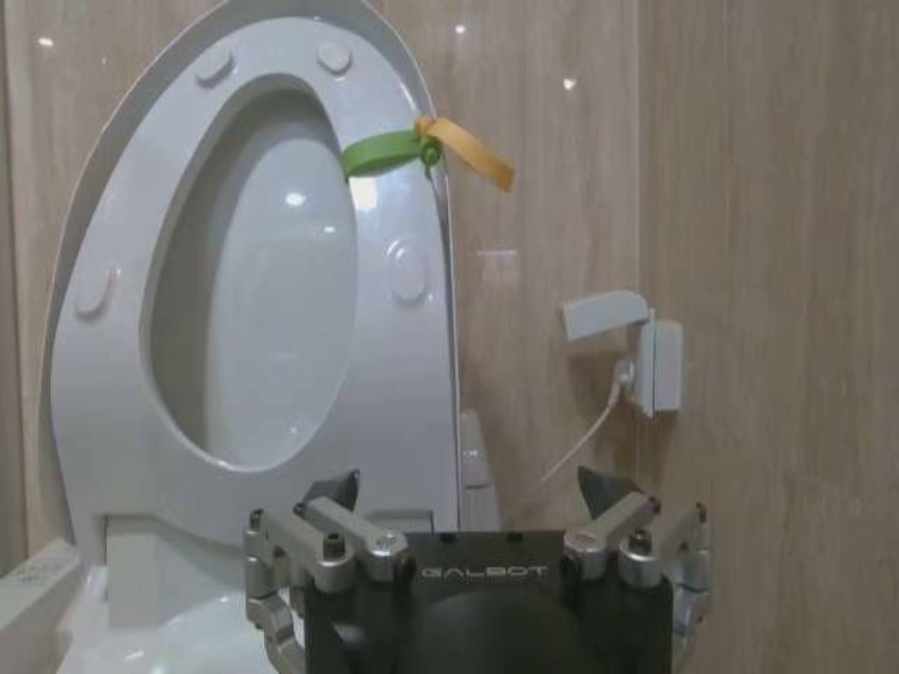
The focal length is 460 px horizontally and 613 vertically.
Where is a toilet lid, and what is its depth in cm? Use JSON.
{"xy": [254, 340], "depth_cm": 49.4}
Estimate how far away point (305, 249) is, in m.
0.500
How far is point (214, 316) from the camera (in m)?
0.495
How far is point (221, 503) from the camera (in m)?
0.426
